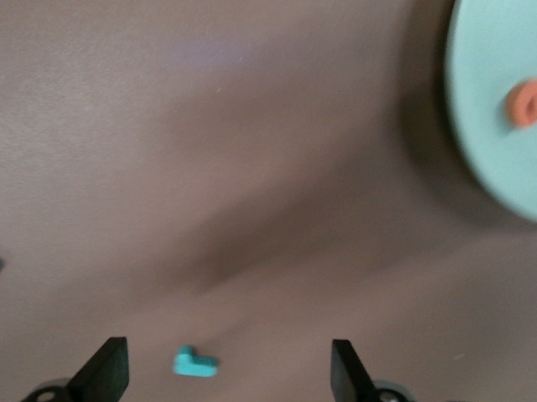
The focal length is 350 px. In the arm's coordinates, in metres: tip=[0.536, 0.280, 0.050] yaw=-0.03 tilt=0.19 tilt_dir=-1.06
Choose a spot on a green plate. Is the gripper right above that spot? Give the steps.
Green plate: at (495, 49)
Spot straight below the gripper: (228, 290)
Gap right in the image ≈ 0.146 m
Gap up in the image ≈ 0.137 m
Image right, in the arm's axes = (cos(yaw), sin(yaw)) = (cos(-0.03), sin(-0.03)) = (1.000, -0.030)
Image up, in the arm's axes = (-sin(yaw), cos(yaw)) = (0.030, 1.000)
Move = gap right * image right + gap up * image up = 0.146 * (1.000, -0.030) + 0.137 * (0.030, 1.000) = (0.150, 0.133) m
New position = tip + move = (0.536, 0.280) + (0.150, 0.133) = (0.686, 0.413) m
Distance to move = sqrt(0.150^2 + 0.133^2) = 0.200 m
Lined up (within 0.02 m)? 0.200 >= 0.02, so no
